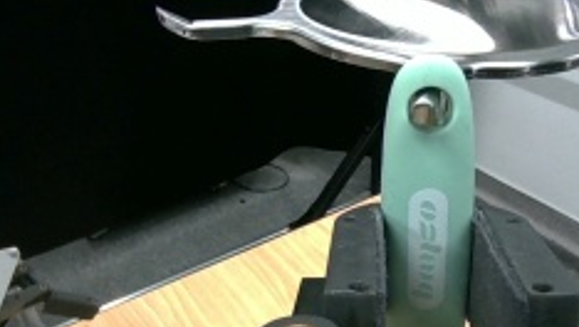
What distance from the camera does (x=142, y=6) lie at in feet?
4.933

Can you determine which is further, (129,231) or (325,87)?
(325,87)

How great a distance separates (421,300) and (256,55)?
1.703 metres

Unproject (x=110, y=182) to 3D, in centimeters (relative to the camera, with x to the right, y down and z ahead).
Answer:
(-50.6, 5.8, 165.8)

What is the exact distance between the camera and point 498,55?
0.098 metres

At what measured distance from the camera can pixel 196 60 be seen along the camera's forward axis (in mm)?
1652

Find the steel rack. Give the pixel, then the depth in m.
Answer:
(451, 13), 0.118 m

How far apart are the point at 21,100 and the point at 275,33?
144.3 cm

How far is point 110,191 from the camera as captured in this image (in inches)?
65.74

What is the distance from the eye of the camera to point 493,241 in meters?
0.085

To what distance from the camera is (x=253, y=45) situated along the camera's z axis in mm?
1740

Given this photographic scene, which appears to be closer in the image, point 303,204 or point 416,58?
point 416,58

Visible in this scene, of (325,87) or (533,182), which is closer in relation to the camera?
(533,182)

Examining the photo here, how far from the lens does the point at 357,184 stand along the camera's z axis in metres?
2.039

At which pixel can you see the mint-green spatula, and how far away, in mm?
[426, 291], 101 mm

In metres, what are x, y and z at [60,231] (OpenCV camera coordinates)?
(-0.635, 0.197, 1.630)

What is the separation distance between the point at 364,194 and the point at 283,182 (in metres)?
0.302

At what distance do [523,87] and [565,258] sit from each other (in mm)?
549

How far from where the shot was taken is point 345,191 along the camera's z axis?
6.554ft
